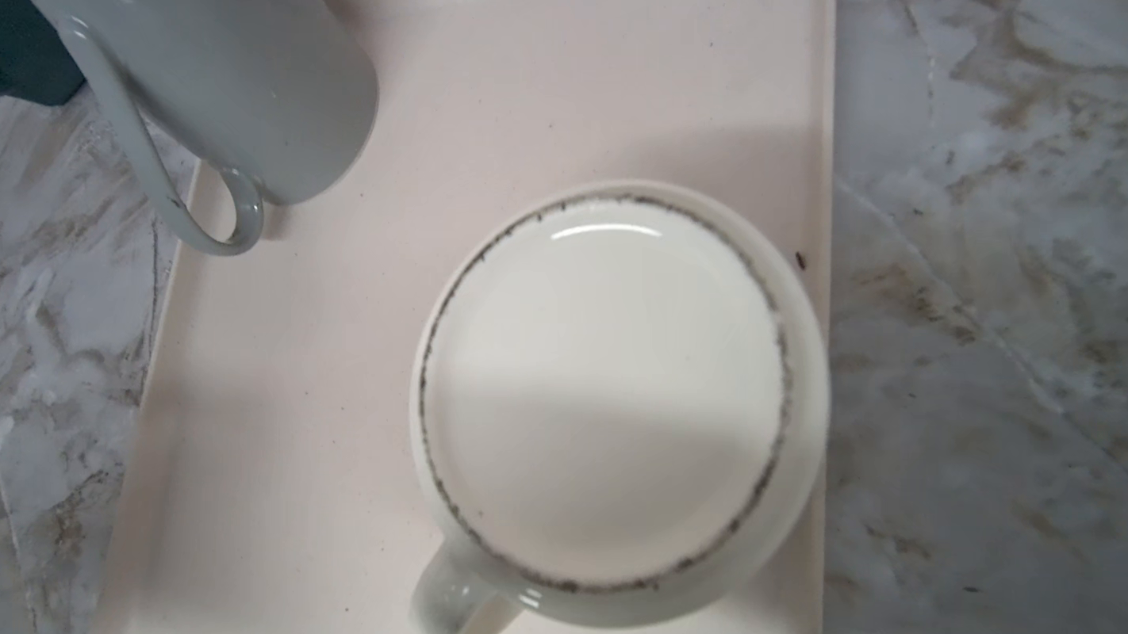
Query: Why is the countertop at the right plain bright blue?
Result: It isn't; it's grey with brownish marble-like veining.
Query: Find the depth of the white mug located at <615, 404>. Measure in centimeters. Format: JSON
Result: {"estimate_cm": 10}
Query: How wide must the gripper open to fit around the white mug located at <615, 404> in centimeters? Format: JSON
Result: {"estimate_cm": 8}
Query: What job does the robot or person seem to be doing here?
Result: Probably picking up or placing mugs on a tray.
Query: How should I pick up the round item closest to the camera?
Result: Hold it gently by its handle or sides, since it looks like ceramic and could chip.
